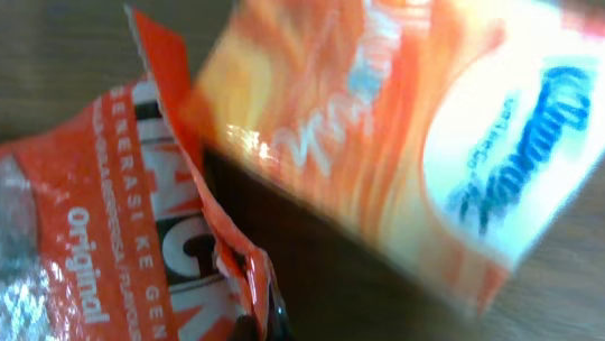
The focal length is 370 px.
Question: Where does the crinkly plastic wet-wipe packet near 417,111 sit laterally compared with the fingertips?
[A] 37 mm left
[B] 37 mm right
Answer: B

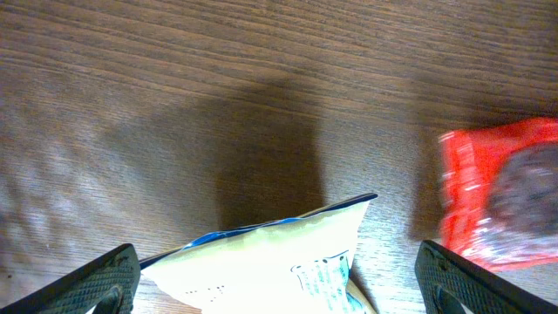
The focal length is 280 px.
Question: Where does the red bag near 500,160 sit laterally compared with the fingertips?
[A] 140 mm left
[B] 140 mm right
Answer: B

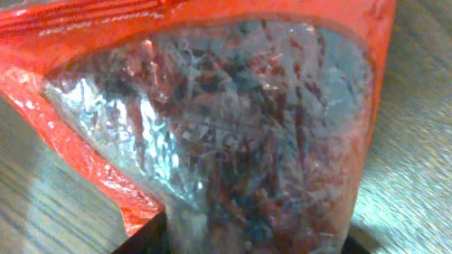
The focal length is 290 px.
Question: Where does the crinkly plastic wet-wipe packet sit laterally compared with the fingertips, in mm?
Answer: 11 mm left

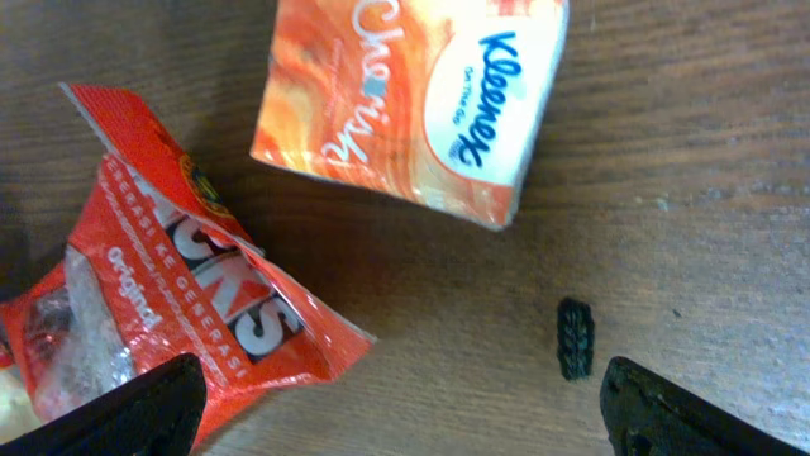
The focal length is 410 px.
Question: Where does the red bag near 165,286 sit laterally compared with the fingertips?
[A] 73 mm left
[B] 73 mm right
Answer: A

